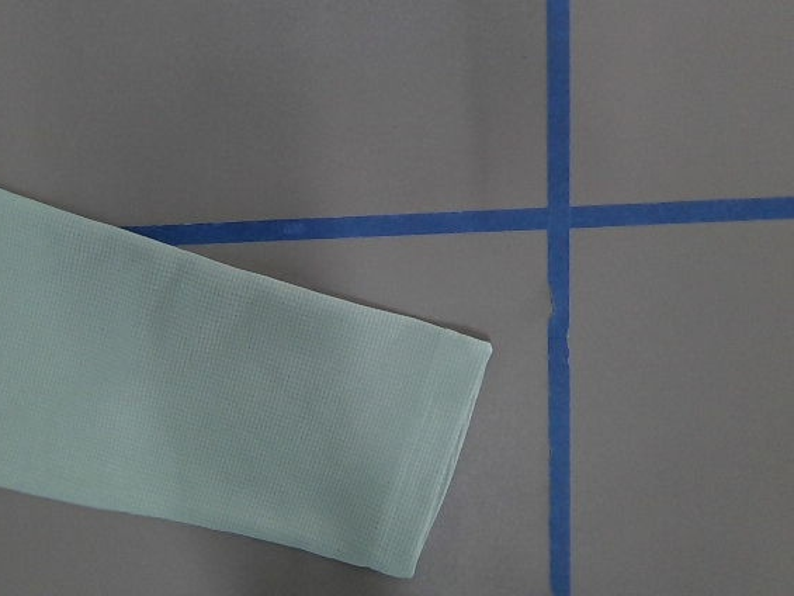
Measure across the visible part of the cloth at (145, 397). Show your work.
Real span ≈ 13.6 cm
Edge pixels: (110, 507), (192, 254)
Span in pixels = √((192 − 110)² + (507 − 254)²) = 266 px
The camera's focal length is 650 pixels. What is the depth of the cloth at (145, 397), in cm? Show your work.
Distance from the camera = focal length × real span ÷ span in pixels = 650 × 13.6 ÷ 266 = 33.2 cm
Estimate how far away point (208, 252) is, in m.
0.308
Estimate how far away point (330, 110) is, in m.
0.296
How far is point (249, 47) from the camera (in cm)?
29.5
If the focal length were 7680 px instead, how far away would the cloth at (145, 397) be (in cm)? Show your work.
Distance from the camera = focal length × real span ÷ span in pixels = 7680 × 13.6 ÷ 266 = 392.7 cm
